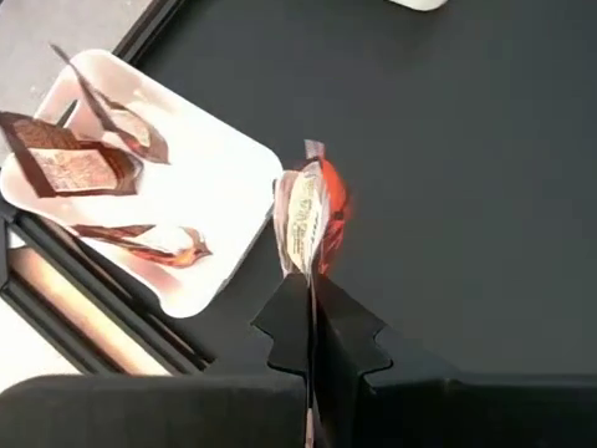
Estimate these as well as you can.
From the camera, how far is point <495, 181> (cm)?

35.9 cm

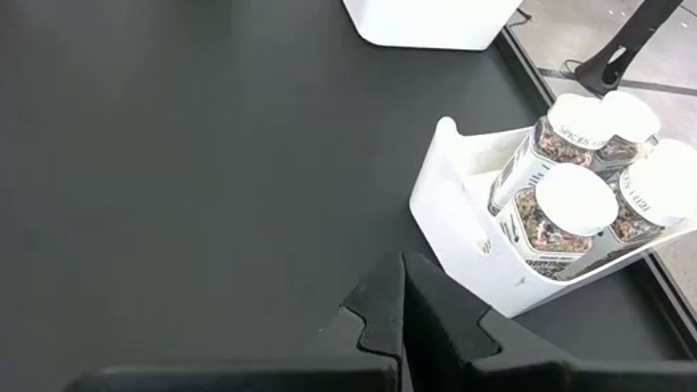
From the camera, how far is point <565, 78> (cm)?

216.2 cm

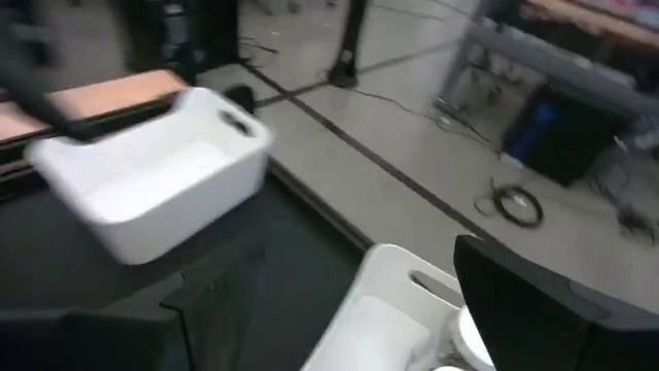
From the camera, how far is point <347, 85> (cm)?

243.7 cm

